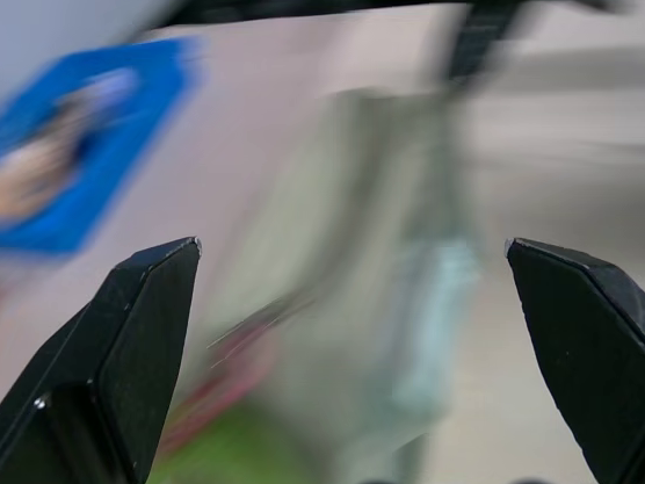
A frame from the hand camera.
I need to know which of the surface at (444, 418) and the surface at (616, 334) is farther from the camera.
a: the surface at (444, 418)
b: the surface at (616, 334)
=> a
Range to the surface at (117, 152)?
a: 25.7 cm
b: 49.1 cm
=> b
Please estimate how far the surface at (150, 371) lies from the surface at (616, 334).
a: 15.6 cm
b: 7.2 cm
c: 33.7 cm
d: 72.8 cm
=> b
